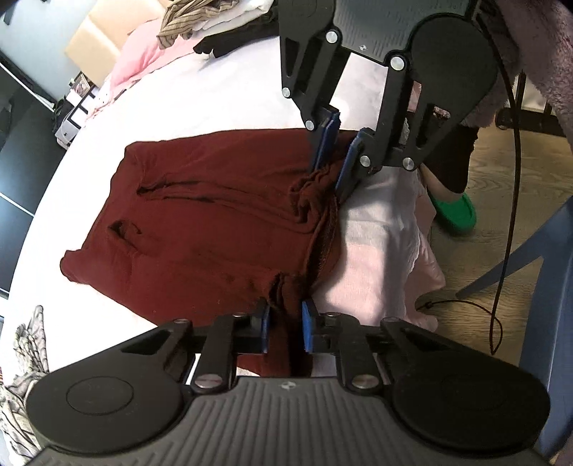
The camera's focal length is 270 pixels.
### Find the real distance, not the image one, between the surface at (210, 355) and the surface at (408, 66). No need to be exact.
15 cm or so.

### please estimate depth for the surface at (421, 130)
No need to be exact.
About 12 cm.

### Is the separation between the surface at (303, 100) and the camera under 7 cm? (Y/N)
N

